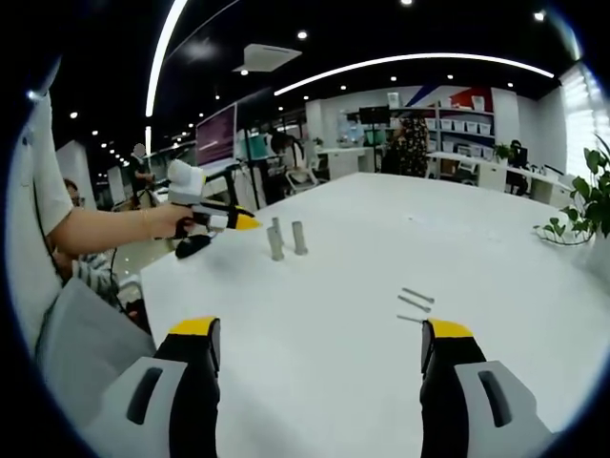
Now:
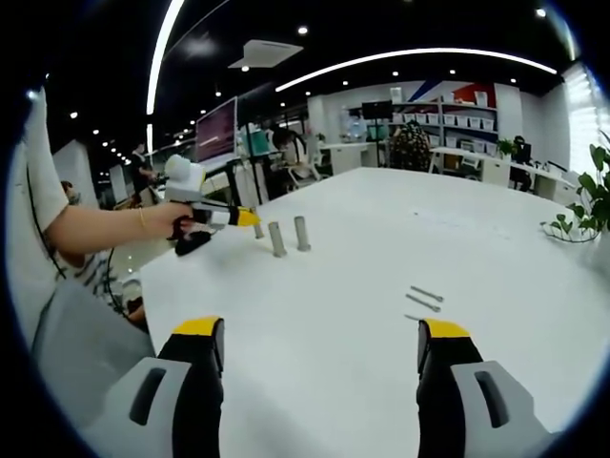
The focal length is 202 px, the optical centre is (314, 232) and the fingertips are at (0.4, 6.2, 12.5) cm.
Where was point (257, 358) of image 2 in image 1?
[254, 357]
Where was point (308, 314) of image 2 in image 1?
[304, 314]
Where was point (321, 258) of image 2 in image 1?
[317, 261]
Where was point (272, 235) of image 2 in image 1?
[270, 239]
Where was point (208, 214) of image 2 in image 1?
[206, 217]
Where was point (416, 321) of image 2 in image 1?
[414, 322]
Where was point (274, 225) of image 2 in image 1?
[273, 230]
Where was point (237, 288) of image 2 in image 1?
[236, 290]
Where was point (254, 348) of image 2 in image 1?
[250, 348]
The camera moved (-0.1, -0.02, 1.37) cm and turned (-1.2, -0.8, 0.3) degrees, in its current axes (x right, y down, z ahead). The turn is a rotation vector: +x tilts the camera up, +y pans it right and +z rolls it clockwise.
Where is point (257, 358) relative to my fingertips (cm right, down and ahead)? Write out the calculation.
In image 1: (254, 357)
Lens distortion: too large to triangulate
Depth by eye: about 18.7 cm
Right of the camera: about -6.3 cm
Down from the camera: about 13.9 cm
Offset = (right, down, depth) - fingertips = (-6.3, 13.9, 18.7) - (0.4, 6.2, 12.5) = (-6.7, 7.7, 6.2) cm
Between the fingers? no
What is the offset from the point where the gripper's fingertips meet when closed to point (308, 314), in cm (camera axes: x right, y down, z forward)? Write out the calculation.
In image 1: (304, 314)
Lens distortion: small
With the camera's turn undone = (304, 314) rotated by (1.2, 0.8, -0.3) degrees = (307, 309)
Shift in y = 309 - 314 = -5 px, too small to triangulate
Depth by eye: about 24.3 cm
Right of the camera: about -0.8 cm
Down from the camera: about 10.4 cm
Offset = (right, down, depth) - fingertips = (-0.8, 10.4, 24.3) - (0.4, 6.2, 12.5) = (-1.2, 4.2, 11.8) cm
Between the fingers? no
